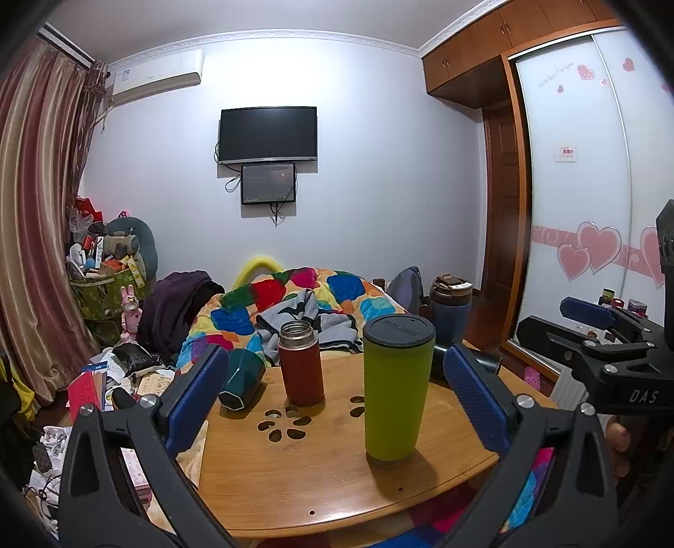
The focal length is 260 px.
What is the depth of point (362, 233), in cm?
212.6
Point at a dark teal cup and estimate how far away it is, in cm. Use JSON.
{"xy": [242, 382], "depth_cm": 34.9}
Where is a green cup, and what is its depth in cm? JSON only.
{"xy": [398, 388], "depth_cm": 20.5}
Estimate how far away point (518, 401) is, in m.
0.064
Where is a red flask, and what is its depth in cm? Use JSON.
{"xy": [300, 363], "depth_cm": 34.2}
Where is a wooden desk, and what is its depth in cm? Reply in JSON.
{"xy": [320, 485], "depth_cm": 21.9}
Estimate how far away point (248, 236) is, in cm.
189.9
